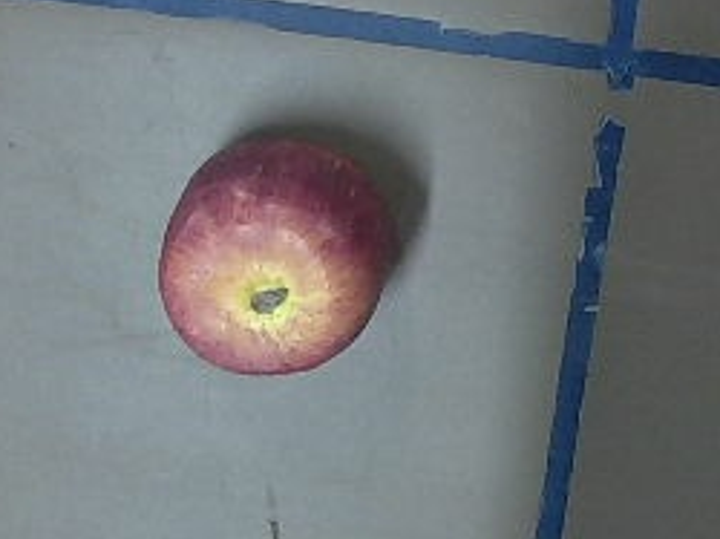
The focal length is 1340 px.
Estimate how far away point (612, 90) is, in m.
0.47
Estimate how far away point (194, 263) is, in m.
0.42
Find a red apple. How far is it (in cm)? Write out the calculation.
Position in the image: (277, 252)
Edge pixels: (228, 370), (322, 144)
Size in the image = √((322 − 228)² + (370 − 144)²) = 245 px
Real size ≈ 8.0 cm
Distance = focal length × real size / size in the image = 1340 × 8.0 / 245 = 43.8 cm
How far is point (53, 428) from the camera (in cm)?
49.9
